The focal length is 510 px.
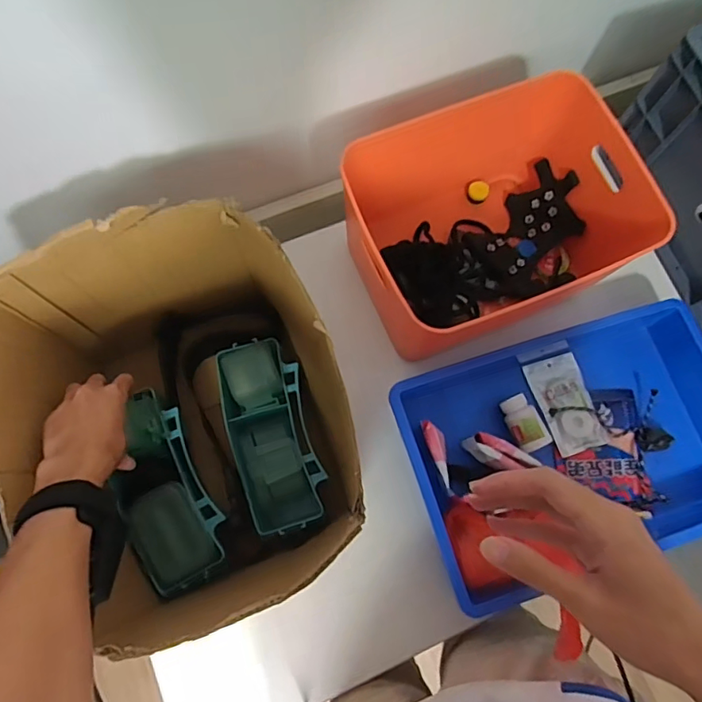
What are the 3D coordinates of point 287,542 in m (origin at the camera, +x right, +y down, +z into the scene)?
(-0.075, 0.227, 0.604)

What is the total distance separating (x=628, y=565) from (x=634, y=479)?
486mm

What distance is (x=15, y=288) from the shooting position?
0.486 meters

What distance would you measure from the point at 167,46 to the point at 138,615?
29.50 inches

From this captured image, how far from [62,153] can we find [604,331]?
0.825m

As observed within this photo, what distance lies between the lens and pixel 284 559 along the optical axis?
600mm

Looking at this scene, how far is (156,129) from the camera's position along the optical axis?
2.540 feet

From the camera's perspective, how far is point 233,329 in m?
0.696

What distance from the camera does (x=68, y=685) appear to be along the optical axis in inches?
10.26

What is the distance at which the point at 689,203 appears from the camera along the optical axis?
73.1cm

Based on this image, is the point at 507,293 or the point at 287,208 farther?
the point at 287,208

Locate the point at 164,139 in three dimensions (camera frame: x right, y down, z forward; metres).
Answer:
(-0.286, -0.325, 0.784)

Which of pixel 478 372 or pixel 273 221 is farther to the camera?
pixel 273 221

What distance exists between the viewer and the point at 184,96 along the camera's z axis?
0.767 meters

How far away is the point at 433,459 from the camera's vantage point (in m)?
0.642

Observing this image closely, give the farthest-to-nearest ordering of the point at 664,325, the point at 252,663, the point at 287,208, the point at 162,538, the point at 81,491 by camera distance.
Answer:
the point at 287,208
the point at 664,325
the point at 252,663
the point at 162,538
the point at 81,491

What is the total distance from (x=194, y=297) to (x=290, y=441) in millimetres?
223

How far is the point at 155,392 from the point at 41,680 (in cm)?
41.9

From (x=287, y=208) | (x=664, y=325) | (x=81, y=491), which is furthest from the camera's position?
(x=287, y=208)

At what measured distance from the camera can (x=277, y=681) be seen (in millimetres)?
643

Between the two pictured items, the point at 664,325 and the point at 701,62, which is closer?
the point at 701,62

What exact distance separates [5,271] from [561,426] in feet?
2.232

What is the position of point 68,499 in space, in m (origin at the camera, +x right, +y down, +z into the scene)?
(-0.200, 0.105, 0.363)
